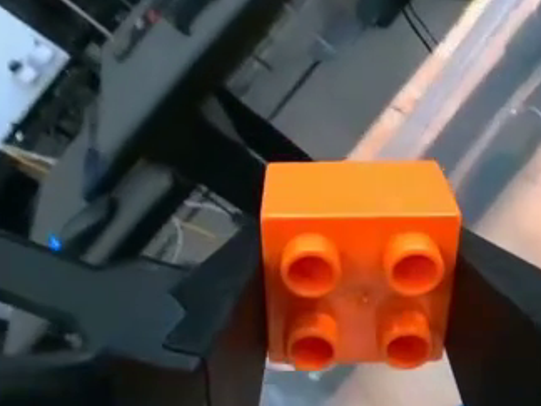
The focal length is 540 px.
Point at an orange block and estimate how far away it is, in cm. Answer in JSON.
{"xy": [359, 218], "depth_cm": 8.5}
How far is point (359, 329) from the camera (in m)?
0.094
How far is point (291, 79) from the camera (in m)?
2.870
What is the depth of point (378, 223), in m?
0.085
